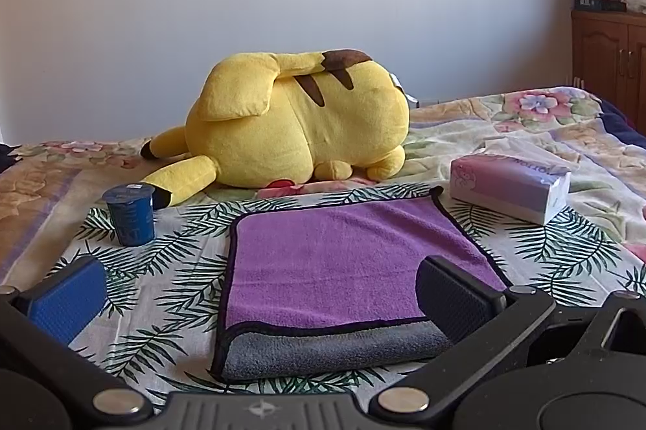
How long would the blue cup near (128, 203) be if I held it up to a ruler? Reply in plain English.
About 7.8 cm.
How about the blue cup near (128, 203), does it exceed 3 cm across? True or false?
true
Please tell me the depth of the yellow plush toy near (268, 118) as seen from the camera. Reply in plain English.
The depth is 75.9 cm.
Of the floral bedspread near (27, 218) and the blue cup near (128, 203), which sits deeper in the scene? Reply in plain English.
The floral bedspread is further.
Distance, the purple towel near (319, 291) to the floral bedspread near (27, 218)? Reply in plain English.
~46.4 cm
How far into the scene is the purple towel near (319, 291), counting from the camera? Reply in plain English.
That's 45.3 cm.
